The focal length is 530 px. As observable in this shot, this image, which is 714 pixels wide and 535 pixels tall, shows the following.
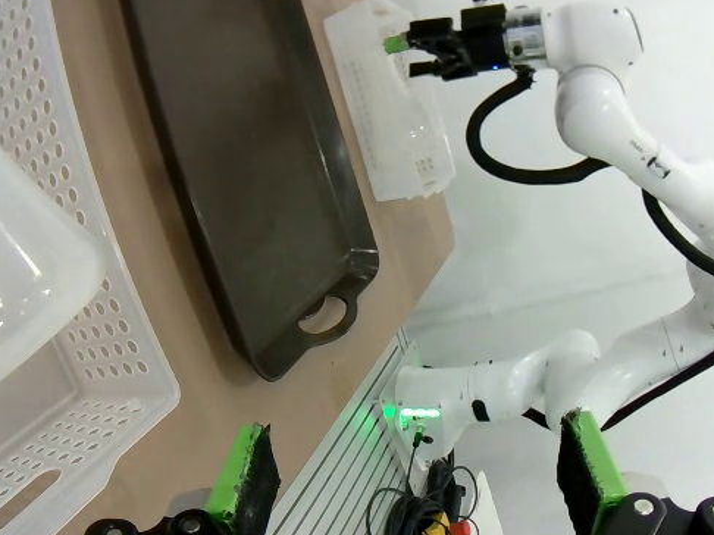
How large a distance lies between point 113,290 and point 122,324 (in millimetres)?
19

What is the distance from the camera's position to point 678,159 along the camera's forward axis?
57.6 centimetres

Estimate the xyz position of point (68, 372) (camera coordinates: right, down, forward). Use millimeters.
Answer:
(-175, 62, 285)

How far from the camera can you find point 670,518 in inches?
3.44

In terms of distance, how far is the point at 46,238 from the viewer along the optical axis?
19.8 centimetres

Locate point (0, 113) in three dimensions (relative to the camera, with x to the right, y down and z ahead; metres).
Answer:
(-0.199, -0.085, 0.241)

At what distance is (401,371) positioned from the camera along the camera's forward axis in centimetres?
105.1

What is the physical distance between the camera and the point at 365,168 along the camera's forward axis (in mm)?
736

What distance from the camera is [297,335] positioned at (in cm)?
49.5

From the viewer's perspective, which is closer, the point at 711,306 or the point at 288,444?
the point at 288,444

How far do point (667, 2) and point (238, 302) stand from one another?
153.9 centimetres

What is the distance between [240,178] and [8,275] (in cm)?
30.5

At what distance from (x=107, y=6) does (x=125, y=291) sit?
0.245 meters

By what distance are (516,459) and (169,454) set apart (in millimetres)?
1700

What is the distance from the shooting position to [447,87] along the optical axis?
5.245 feet

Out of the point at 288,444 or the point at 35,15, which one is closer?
the point at 35,15

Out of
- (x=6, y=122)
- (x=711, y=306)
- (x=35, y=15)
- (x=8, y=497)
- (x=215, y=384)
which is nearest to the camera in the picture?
(x=8, y=497)

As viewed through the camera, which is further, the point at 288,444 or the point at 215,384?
the point at 288,444

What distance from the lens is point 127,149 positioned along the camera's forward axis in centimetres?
35.7

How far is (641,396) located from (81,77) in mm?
918

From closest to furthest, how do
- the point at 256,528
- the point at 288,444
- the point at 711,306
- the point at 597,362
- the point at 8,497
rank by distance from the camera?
the point at 256,528
the point at 8,497
the point at 288,444
the point at 711,306
the point at 597,362

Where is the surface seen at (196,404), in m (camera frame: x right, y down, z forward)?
(-0.121, 0.101, 0.376)

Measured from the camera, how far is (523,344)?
1808 mm
